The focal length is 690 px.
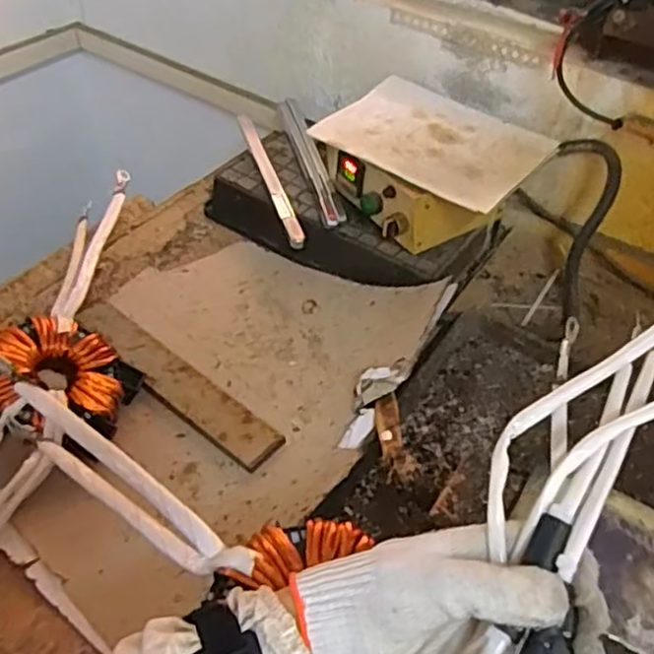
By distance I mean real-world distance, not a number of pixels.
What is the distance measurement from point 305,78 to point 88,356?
2.004ft

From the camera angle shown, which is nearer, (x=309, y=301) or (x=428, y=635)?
(x=428, y=635)

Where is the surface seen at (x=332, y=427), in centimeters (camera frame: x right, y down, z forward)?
(0.6, 10.7, 72.8)

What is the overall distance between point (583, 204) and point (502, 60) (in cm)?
22.3

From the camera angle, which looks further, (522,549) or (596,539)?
(596,539)

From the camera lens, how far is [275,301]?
0.88 m

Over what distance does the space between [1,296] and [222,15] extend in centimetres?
61.4

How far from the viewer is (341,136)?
0.86 meters

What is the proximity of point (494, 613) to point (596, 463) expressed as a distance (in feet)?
0.32

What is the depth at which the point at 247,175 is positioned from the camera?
0.96 m

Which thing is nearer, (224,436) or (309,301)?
(224,436)

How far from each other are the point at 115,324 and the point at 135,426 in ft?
0.48

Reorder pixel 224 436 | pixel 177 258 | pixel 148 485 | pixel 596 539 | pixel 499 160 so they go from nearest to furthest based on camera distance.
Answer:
pixel 148 485, pixel 596 539, pixel 224 436, pixel 499 160, pixel 177 258

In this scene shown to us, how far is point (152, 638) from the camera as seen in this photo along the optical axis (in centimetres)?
34.0

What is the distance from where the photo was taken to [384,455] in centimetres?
65.0

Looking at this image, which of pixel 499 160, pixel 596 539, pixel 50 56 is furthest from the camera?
pixel 50 56

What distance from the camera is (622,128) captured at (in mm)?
850

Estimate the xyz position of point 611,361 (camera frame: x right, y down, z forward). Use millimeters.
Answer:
(168, 21, 407)

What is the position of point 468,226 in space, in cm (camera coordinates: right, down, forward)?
(18.3, -13.1, 89.1)

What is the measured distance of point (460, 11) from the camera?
96.6 centimetres

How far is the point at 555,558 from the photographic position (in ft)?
1.15

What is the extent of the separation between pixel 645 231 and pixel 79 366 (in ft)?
2.42

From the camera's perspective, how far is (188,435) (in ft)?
2.37
